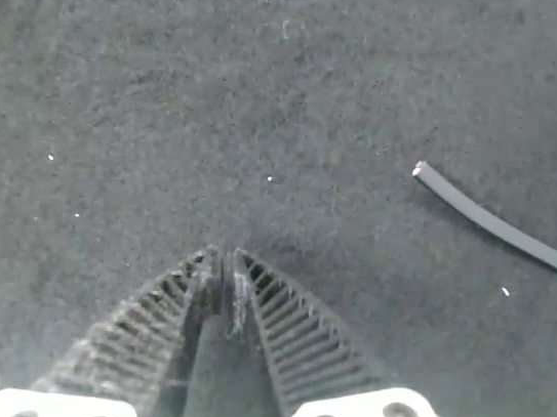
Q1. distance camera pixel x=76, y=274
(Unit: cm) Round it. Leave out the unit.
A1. 13

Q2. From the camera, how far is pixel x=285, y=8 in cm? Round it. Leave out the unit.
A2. 14

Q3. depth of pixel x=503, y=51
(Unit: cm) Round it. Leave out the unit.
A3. 15

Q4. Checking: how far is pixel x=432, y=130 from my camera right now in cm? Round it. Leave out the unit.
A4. 15

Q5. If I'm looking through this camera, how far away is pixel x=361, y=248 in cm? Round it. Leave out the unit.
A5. 14

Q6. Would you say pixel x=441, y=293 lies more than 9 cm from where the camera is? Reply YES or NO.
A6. YES

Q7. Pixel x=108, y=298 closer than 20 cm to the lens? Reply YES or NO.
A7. YES

